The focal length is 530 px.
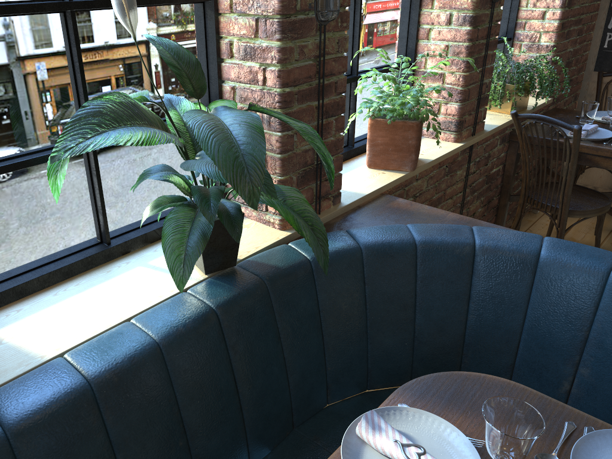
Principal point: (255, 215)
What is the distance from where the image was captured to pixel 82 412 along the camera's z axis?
104cm

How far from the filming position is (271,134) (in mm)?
1545

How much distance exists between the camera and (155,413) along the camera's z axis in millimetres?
1147

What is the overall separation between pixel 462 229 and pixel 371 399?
1.93 feet

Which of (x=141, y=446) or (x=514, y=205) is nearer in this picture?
(x=141, y=446)

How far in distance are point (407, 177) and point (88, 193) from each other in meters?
1.25

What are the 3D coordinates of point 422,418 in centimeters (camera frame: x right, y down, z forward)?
(36, 43, 113)

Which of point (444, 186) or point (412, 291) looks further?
point (444, 186)

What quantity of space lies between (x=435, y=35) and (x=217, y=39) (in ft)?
4.04

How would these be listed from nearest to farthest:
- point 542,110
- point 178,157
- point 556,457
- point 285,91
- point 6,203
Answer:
point 556,457 → point 6,203 → point 285,91 → point 178,157 → point 542,110

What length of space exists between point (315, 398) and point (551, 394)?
0.67 metres

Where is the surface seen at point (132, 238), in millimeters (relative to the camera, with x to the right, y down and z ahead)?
(-361, 65, 1538)

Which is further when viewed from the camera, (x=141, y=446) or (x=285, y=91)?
(x=285, y=91)

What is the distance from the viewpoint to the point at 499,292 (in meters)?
1.53

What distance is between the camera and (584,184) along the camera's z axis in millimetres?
3940

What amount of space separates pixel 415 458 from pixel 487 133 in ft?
6.51

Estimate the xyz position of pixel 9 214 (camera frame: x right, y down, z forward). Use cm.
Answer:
(-61, 0, 130)

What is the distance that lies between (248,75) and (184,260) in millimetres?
618

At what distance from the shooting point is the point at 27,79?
124cm

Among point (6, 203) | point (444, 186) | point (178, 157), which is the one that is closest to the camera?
point (6, 203)

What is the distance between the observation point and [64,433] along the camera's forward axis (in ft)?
3.31

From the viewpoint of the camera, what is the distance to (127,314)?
1258mm

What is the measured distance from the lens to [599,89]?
11.5 ft
